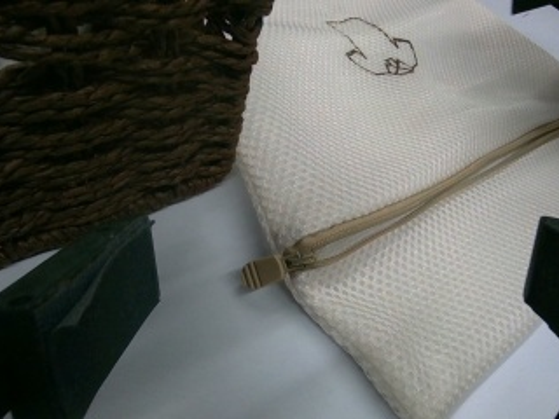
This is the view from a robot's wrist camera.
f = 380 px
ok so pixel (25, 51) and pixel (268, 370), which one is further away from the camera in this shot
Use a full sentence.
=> Comparing pixel (268, 370) and pixel (25, 51), the more distant object is pixel (268, 370).
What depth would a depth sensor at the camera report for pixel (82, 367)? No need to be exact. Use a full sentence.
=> From the viewpoint of this photo, pixel (82, 367) is 6cm away.
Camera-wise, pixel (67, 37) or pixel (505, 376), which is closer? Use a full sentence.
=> Looking at pixel (67, 37) and pixel (505, 376), the camera sits closer to pixel (67, 37).
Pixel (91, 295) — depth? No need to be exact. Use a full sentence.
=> The depth of pixel (91, 295) is 6cm.
